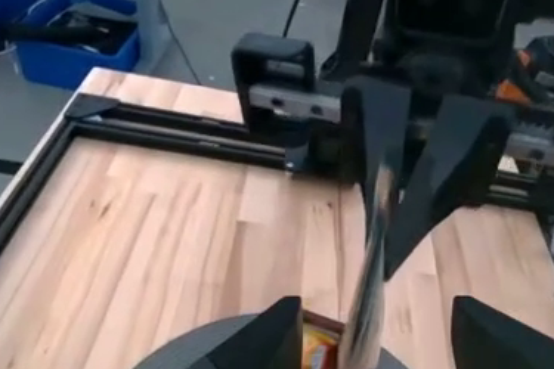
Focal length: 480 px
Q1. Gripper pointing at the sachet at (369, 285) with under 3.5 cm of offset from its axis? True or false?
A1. True.

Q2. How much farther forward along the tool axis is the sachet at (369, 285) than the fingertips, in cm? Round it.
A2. 5 cm.

